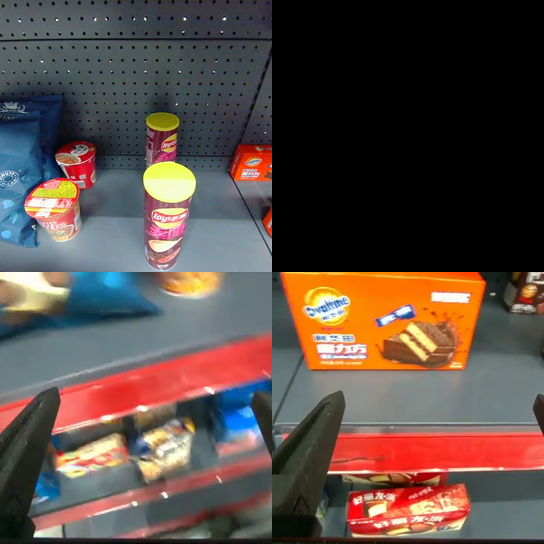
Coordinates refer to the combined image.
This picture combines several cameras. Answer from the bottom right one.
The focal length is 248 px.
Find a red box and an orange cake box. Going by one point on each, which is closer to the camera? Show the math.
Red box: pixel (409, 506), depth: about 50.7 cm
Orange cake box: pixel (384, 317), depth: about 23.6 cm
Compare the depths: 23.6 < 50.7
Closer to the camera: orange cake box
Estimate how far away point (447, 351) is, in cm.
27.1
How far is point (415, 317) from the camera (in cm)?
23.9
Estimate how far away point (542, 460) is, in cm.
25.8
